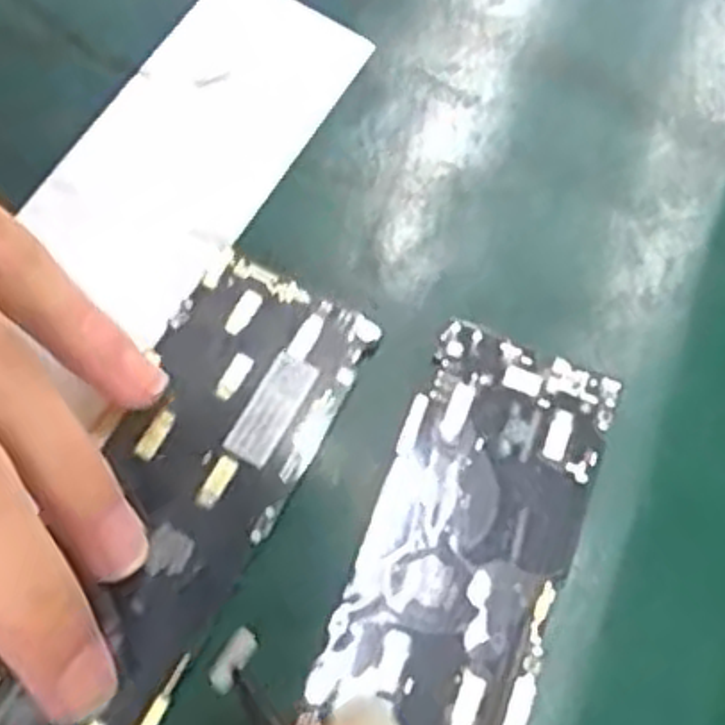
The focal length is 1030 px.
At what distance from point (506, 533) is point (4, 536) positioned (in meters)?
0.104

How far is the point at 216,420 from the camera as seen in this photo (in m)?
0.239

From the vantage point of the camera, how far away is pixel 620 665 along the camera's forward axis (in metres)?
0.237

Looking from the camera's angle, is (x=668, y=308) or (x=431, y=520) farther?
(x=668, y=308)

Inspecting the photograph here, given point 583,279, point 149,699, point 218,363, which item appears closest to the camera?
point 149,699

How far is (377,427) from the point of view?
0.794 feet

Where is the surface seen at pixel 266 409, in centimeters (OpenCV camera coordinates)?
(-2.1, 1.0, 24.0)

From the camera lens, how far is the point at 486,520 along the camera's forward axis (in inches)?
9.23

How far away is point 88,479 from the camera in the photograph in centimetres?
21.1

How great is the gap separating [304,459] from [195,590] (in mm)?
35

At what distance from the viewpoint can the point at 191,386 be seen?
0.240m

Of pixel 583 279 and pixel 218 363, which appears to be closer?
pixel 218 363

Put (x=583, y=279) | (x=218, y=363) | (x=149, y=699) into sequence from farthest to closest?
(x=583, y=279)
(x=218, y=363)
(x=149, y=699)

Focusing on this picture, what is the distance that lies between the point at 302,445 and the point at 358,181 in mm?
77

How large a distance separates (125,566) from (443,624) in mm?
67

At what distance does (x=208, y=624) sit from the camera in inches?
8.92

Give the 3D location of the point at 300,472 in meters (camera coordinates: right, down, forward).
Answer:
(-0.013, 0.024, 0.237)

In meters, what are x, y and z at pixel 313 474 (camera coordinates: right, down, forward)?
(-0.011, 0.024, 0.237)

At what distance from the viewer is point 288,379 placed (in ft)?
0.797

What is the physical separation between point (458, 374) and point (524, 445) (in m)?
0.023

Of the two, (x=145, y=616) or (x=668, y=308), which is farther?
(x=668, y=308)

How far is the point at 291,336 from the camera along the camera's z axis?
0.246 m

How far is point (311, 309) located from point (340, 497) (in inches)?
1.75
